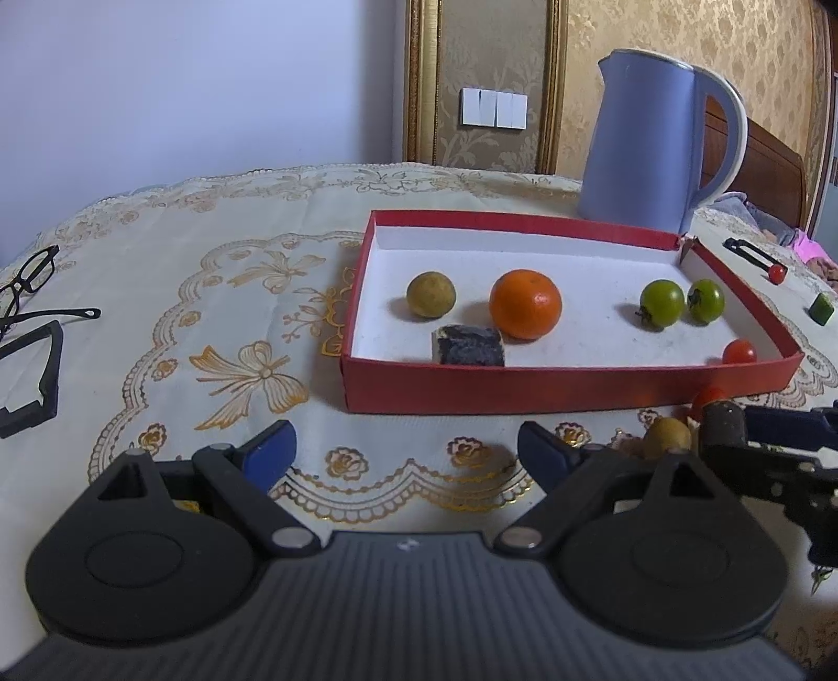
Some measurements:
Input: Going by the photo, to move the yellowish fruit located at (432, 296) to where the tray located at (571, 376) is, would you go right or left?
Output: right
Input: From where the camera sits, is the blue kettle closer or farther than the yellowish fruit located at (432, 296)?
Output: farther
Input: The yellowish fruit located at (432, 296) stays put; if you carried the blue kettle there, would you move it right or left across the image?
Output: left
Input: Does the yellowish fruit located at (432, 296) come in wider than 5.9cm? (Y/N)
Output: N
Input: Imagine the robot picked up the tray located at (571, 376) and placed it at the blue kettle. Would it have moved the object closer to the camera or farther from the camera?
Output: farther
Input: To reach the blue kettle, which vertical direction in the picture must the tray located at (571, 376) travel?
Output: up
